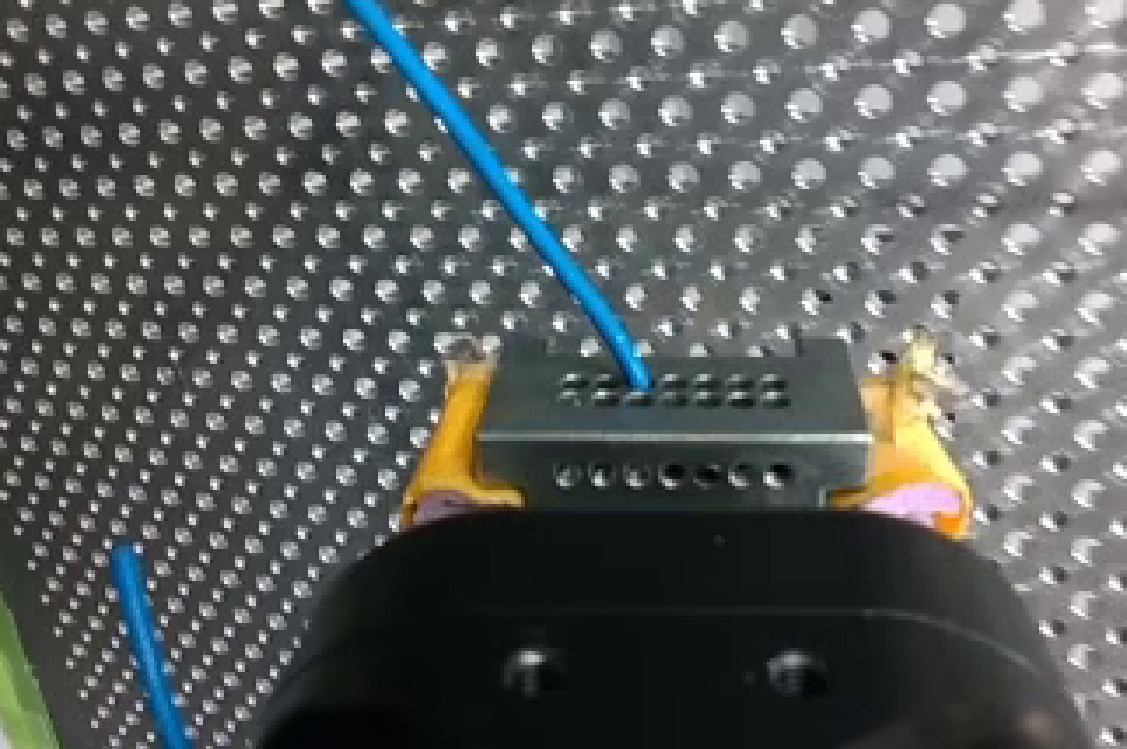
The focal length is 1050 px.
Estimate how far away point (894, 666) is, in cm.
7.2
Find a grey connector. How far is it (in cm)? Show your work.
Pixel: (666, 411)
Edge pixels: (481, 423), (866, 423)
Size in pixels = 866 - 481 = 385 px
True size: about 4.3 cm
Distance from the camera = focal length * true size / size in pixels = 1050 * 4.3 / 385 = 11.7 cm
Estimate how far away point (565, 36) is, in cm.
31.8
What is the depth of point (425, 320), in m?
0.383
